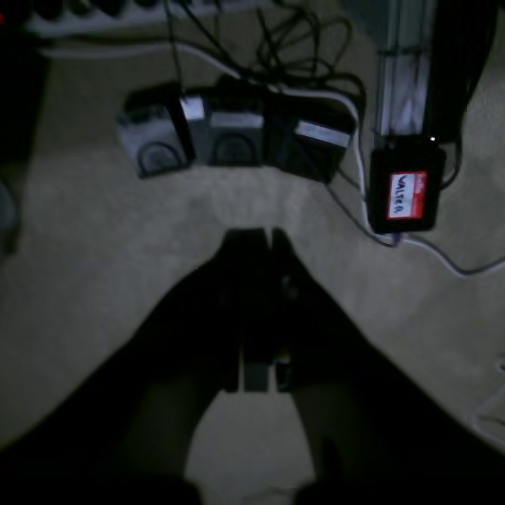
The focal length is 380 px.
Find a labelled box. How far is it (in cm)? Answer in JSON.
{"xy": [405, 193], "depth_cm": 58.5}
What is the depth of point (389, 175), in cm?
57.5
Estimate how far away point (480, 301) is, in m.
0.83
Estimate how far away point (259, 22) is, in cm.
55.9
